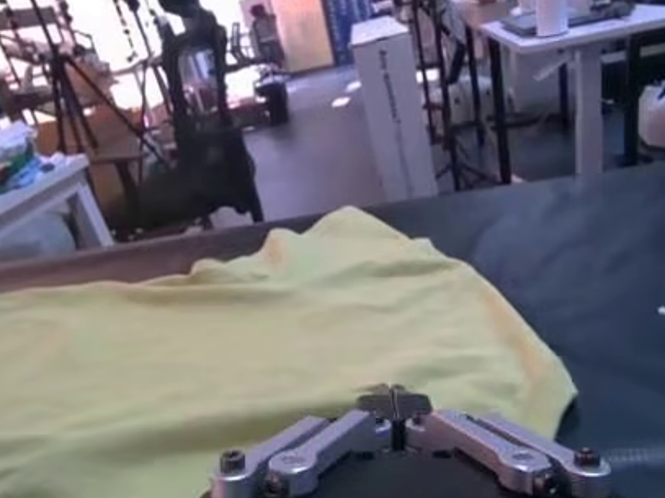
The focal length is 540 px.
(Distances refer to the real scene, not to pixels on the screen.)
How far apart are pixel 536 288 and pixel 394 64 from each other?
2.671 feet

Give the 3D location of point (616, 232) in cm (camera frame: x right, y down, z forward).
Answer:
(20.5, -1.2, 37.6)

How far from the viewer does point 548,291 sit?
0.333m

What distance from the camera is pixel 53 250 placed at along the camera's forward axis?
2816 mm

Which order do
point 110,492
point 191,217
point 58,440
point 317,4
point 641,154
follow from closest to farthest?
point 110,492 → point 58,440 → point 191,217 → point 641,154 → point 317,4

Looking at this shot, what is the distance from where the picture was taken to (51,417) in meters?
0.340

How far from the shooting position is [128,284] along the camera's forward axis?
1.555 ft

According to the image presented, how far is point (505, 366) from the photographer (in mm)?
276

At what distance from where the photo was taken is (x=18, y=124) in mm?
1143

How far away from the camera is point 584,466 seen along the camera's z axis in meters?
0.147

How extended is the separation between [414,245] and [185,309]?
7.32 inches

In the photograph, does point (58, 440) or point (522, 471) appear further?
point (58, 440)

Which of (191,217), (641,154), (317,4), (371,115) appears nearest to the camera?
(371,115)

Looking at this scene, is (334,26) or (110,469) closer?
(110,469)

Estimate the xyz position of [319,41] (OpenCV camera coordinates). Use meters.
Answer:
(-0.169, -2.889, 7.664)

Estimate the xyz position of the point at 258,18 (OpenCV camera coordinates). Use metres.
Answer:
(-0.986, -3.125, 7.520)

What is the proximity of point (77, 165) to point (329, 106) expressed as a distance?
4.136 m

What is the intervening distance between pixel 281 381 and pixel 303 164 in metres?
3.427

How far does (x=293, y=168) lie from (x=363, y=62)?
2.574 m

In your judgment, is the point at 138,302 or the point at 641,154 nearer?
the point at 138,302

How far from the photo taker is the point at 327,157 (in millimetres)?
3706

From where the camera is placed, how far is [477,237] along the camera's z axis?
1.368 feet

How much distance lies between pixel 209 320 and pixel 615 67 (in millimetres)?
3506
